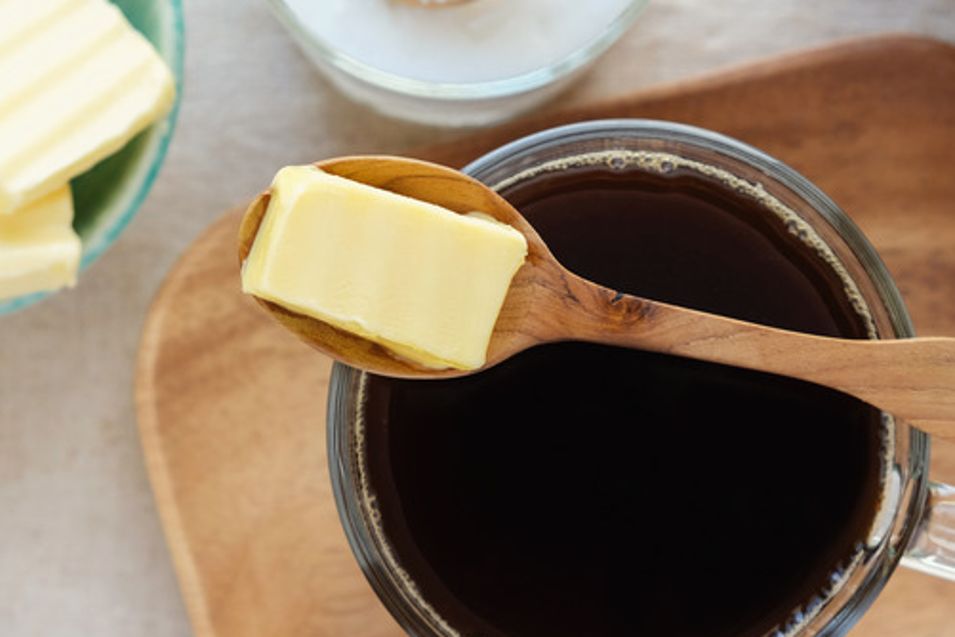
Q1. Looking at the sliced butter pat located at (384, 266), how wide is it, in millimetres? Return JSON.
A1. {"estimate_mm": 20}

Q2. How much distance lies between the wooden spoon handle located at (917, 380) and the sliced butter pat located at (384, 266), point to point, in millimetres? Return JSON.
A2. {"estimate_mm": 80}

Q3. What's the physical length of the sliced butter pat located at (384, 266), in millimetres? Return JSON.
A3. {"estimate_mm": 34}

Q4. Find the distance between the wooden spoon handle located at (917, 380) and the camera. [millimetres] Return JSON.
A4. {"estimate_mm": 266}

